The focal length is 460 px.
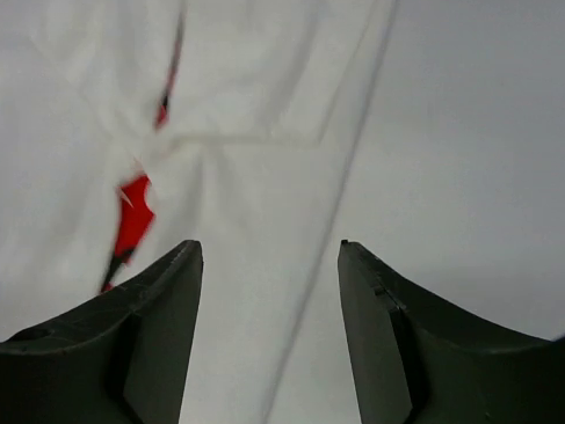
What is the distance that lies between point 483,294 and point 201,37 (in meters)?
0.266

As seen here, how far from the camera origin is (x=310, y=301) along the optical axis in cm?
32.0

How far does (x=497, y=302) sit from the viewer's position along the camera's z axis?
321 mm

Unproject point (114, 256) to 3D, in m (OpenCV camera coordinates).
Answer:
(-0.118, 0.031, 0.320)

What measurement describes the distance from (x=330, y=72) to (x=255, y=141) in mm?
71

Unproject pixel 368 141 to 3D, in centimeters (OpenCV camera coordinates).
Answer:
(5.9, -4.9, 31.6)

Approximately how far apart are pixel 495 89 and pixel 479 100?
13 mm

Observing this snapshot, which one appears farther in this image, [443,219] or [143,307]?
[443,219]

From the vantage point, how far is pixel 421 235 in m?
0.320

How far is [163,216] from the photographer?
1.045ft

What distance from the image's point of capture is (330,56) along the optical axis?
314 millimetres

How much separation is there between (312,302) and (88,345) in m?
0.264

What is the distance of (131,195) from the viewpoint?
319 millimetres

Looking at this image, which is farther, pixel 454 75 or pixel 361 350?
pixel 454 75

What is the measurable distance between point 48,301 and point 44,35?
7.53 inches

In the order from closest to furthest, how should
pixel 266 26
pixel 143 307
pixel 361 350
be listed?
pixel 143 307 → pixel 361 350 → pixel 266 26

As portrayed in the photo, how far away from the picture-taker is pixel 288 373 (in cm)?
32.2

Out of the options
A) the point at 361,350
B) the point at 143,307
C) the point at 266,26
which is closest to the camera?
the point at 143,307

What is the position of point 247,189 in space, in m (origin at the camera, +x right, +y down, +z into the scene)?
(-0.024, -0.016, 0.317)

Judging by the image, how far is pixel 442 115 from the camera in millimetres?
316

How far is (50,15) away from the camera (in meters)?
0.316

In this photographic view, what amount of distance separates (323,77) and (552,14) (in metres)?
0.164
